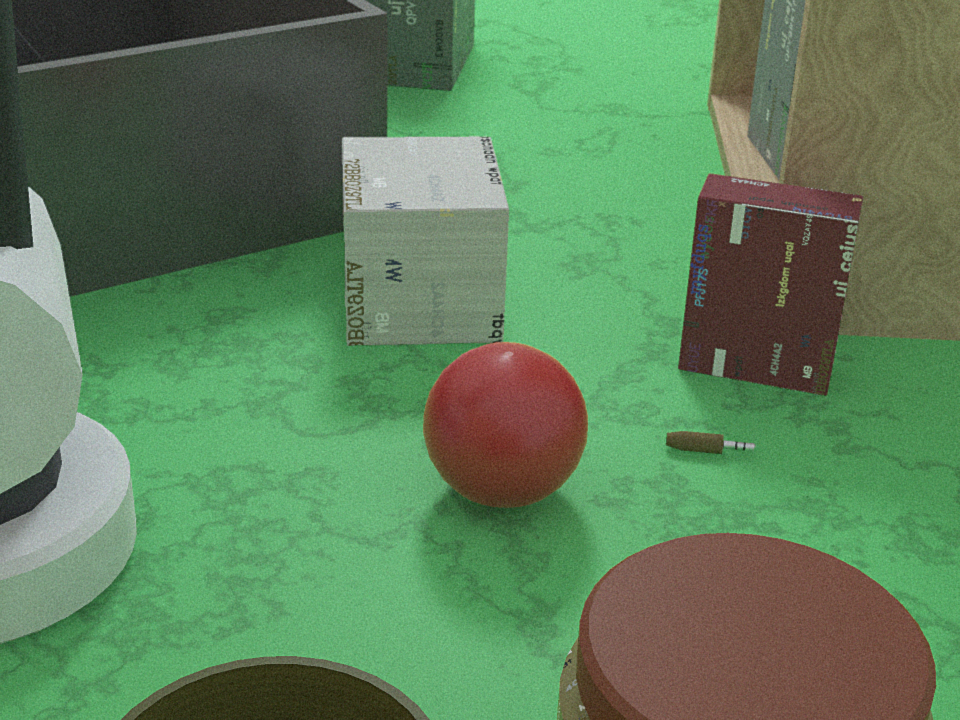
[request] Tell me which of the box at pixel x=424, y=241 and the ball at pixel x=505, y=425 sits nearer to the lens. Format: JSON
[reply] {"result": "ball"}
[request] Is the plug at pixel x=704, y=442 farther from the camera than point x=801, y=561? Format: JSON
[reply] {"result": true}
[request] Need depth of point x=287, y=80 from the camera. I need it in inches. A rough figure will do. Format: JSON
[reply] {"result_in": 30}
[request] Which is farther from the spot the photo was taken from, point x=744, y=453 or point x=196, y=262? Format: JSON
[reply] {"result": "point x=196, y=262"}
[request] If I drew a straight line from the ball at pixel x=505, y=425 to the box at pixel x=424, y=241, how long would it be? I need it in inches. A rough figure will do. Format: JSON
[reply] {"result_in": 6}
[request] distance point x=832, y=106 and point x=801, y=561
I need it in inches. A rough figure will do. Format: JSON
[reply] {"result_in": 15}
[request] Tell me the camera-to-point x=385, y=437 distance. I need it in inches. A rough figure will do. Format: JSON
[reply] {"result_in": 25}
